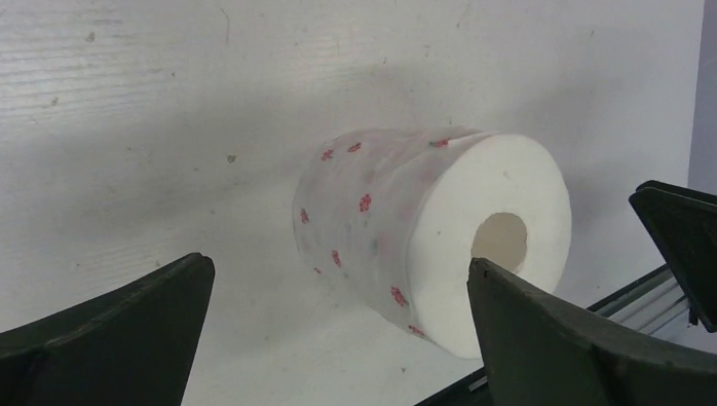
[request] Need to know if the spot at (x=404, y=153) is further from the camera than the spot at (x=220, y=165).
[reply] No.
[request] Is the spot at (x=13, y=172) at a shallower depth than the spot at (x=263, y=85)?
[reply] Yes.
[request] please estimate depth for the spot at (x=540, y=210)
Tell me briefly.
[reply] Somewhere near 220 mm.
